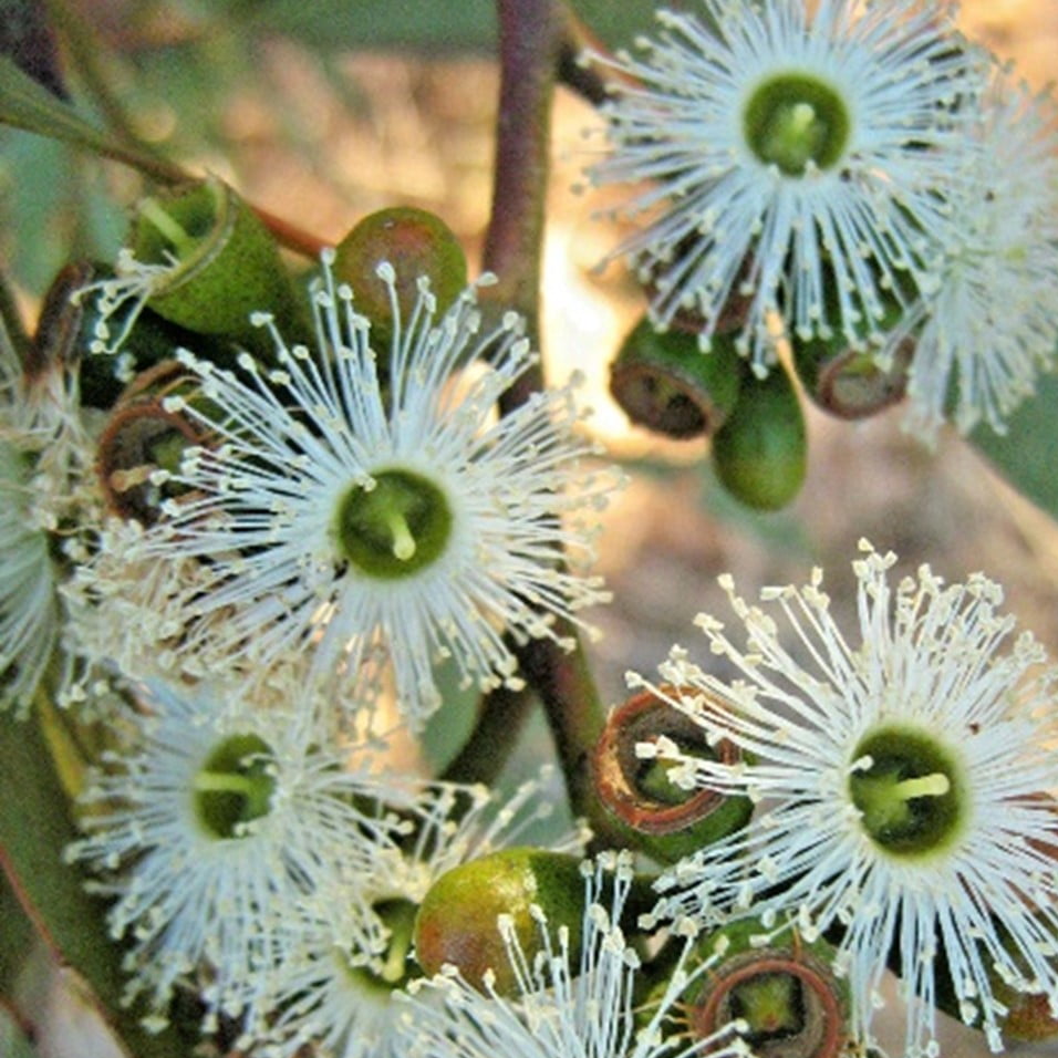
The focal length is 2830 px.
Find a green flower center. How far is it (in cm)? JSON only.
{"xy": [906, 791], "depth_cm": 14.1}
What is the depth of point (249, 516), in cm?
14.6
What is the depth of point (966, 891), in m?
0.143
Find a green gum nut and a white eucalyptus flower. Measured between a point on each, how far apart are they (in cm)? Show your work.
Green gum nut: pixel (491, 903), depth ≈ 13.7 cm
White eucalyptus flower: pixel (366, 509), depth ≈ 15.1 cm
Offset across the image ≈ 2.1 cm
Depth offset = 15.1 − 13.7 = 1.4 cm
Straight-line distance = √(offset across the image² + depth offset²) = √(2.1² + 1.4²) = 2.5 cm
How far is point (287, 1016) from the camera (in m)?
0.155
